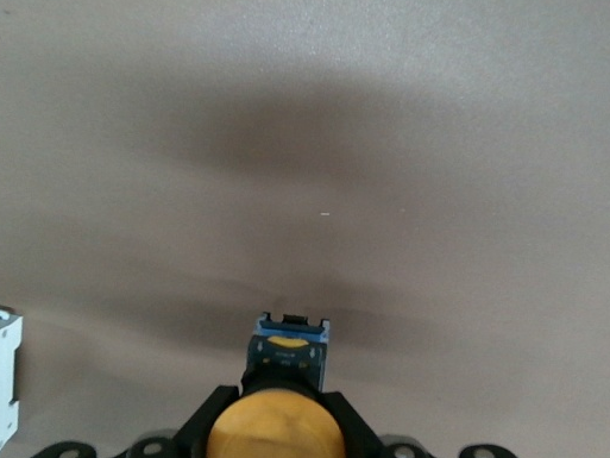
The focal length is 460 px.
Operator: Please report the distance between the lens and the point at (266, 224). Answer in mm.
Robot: That's 204 millimetres.
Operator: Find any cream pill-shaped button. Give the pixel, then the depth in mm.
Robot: I can't see the cream pill-shaped button here.
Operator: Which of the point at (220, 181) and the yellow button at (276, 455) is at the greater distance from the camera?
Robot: The point at (220, 181) is more distant.
